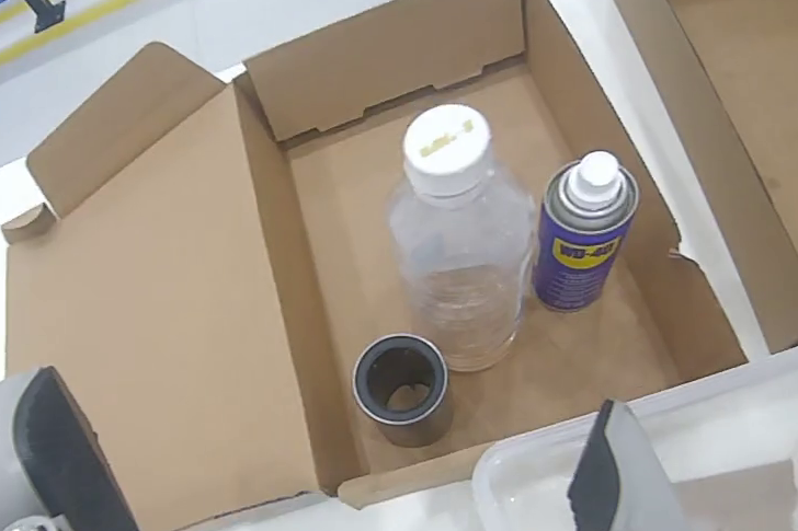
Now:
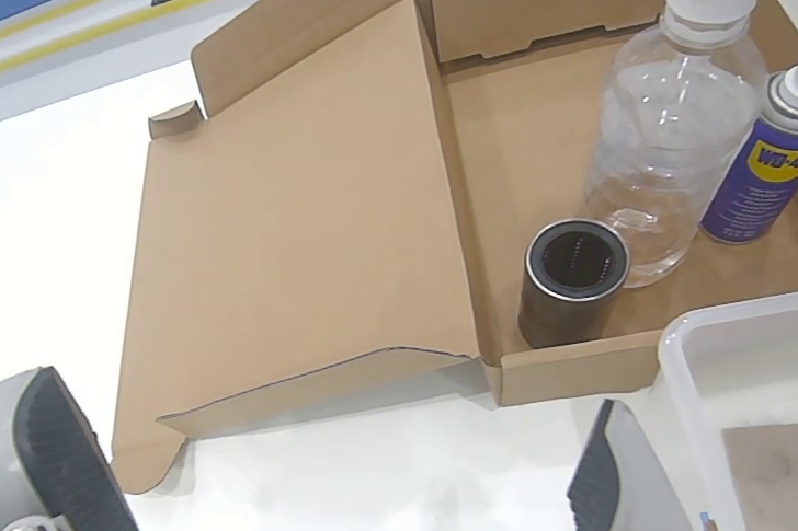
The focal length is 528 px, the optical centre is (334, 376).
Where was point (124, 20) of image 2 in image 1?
[10, 51]
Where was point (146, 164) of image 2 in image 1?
[6, 271]
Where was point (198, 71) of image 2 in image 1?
[38, 176]
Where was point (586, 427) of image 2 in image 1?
[446, 517]
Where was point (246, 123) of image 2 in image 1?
[95, 226]
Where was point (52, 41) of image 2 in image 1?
out of view
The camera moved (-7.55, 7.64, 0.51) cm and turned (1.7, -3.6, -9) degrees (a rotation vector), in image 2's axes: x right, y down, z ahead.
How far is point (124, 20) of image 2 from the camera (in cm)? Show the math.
Same point in image 1: (10, 51)
Lens distortion: too large to triangulate
Estimated depth ≈ 219.6 cm
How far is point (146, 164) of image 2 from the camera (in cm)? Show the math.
Same point in image 1: (6, 271)
Lens distortion: too large to triangulate
Estimated depth ≈ 49.4 cm
